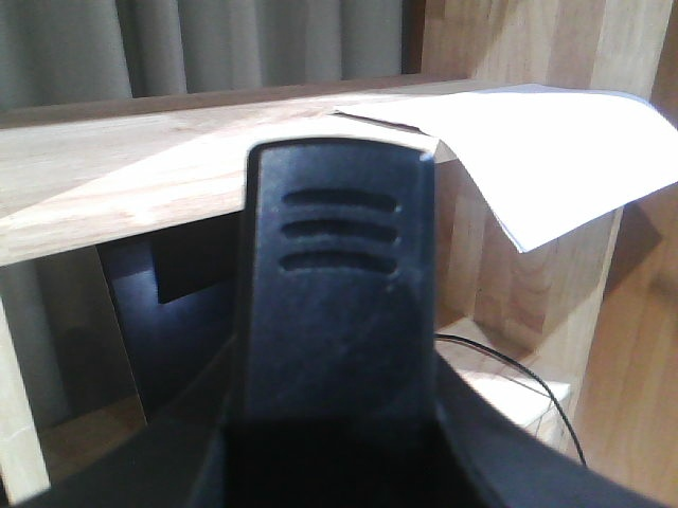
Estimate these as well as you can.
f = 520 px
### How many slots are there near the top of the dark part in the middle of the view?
There are three slots.

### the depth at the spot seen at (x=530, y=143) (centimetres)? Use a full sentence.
The spot seen at (x=530, y=143) appears at a camera distance of 38.4 centimeters.

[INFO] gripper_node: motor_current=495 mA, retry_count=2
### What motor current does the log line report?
The log line reports a motor current of 495 mA.

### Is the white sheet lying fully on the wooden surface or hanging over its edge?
It is hanging over the edge.

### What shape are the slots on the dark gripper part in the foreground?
Long, thin and rounded

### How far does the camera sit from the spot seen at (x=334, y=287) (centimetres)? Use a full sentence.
The spot seen at (x=334, y=287) sits 8.4 centimeters from the camera.

